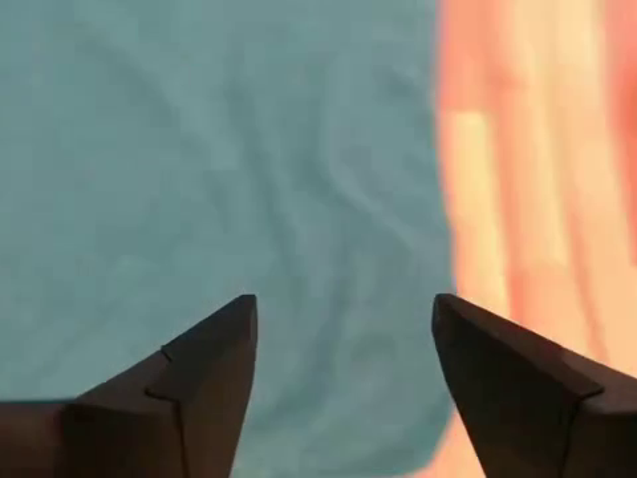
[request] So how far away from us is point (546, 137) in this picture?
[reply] About 30.9 cm
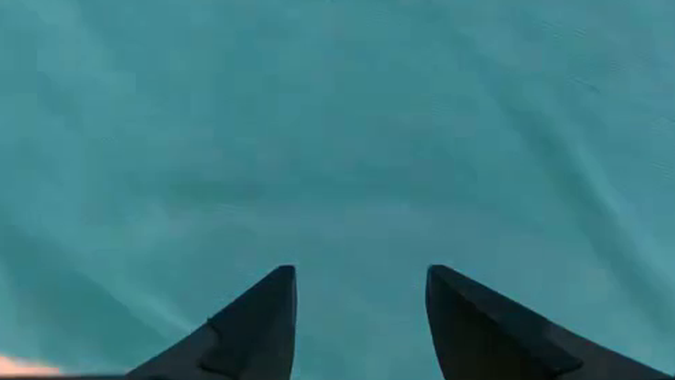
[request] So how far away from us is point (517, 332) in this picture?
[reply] About 7.0 cm
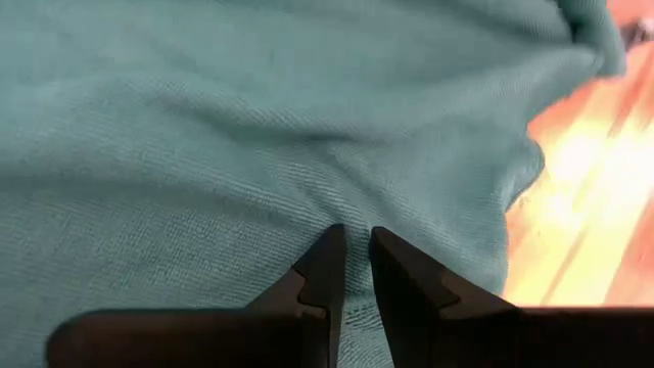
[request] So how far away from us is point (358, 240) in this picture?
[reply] About 11.6 cm
